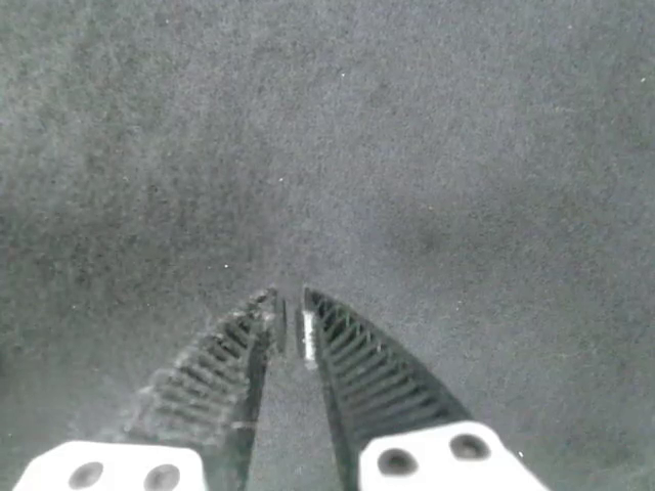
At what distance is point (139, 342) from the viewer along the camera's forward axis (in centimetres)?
17.8

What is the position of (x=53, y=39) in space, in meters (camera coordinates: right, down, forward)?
(-0.088, -0.066, 0.154)

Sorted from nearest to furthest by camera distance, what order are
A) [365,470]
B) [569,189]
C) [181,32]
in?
[365,470] < [181,32] < [569,189]

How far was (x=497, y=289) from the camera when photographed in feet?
0.601

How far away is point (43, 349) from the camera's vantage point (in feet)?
0.581

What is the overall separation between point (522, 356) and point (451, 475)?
0.134 m

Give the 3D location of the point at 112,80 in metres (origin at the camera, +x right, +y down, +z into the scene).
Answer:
(-0.071, -0.053, 0.158)

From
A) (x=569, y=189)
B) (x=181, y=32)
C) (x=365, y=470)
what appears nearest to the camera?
(x=365, y=470)

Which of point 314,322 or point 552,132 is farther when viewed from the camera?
point 552,132

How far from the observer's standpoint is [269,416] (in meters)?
0.189

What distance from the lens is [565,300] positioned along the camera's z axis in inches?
7.32

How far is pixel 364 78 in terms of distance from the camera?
0.163m

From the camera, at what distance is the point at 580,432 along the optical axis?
20.0 cm

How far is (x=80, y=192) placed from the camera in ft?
0.541

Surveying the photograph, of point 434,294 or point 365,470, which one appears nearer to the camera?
point 365,470

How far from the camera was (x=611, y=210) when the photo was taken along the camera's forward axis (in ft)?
0.587

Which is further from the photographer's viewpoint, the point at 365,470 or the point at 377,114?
the point at 377,114

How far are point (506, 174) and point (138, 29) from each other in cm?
13.8

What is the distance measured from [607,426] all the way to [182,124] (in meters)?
0.213

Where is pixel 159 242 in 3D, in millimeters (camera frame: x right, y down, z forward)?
(-59, 2, 171)

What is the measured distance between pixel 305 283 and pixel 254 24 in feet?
0.306

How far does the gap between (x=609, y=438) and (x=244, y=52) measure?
218 millimetres

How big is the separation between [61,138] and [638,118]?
0.207 m
